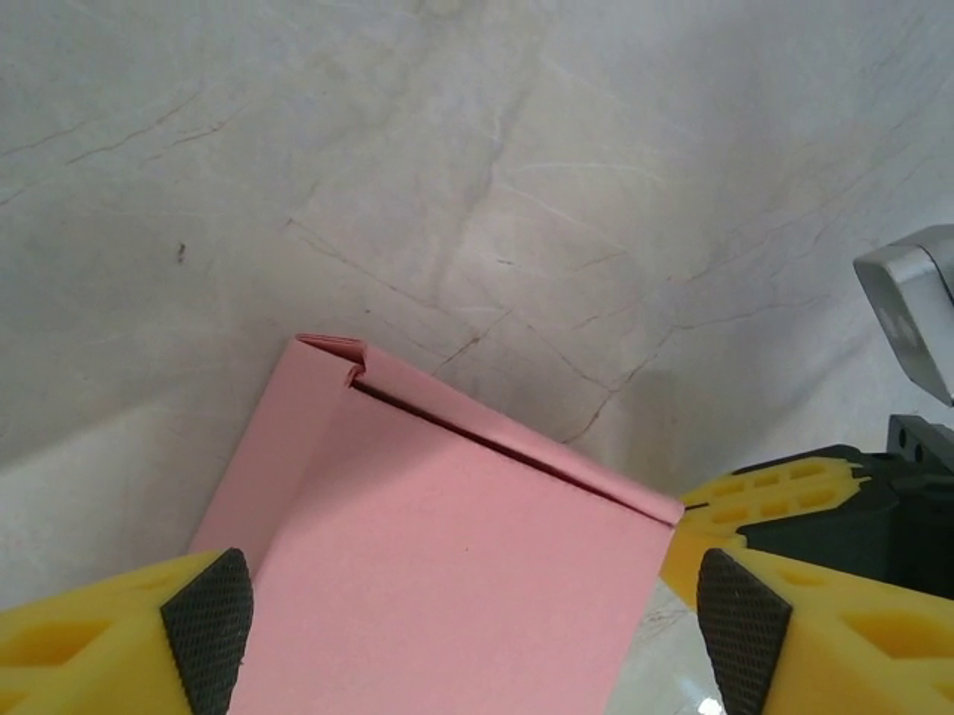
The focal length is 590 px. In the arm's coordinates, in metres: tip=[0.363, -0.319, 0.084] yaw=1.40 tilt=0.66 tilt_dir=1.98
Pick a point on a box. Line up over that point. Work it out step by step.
Box: pixel (447, 574)
Going straight down, the gripper lands at: (407, 532)
Error right in the picture ≈ 0.010 m
Error up in the picture ≈ -0.010 m
Picture right, in the arm's axes = (cos(yaw), sin(yaw)) = (cos(1.40), sin(1.40)) = (0.170, 0.985)
Picture up, in the arm's axes = (-sin(yaw), cos(yaw)) = (-0.985, 0.170)
Move = error right · picture right + error up · picture up = 0.010 · (0.170, 0.985) + (-0.010) · (-0.985, 0.170) = (0.012, 0.008) m
Target = tip + move = (0.363, -0.319) + (0.012, 0.008) = (0.375, -0.311) m
Length of the move = √(0.012² + 0.008²) = 0.014 m
Already lined up (within 0.02 m)? 0.014 < 0.02, so yes
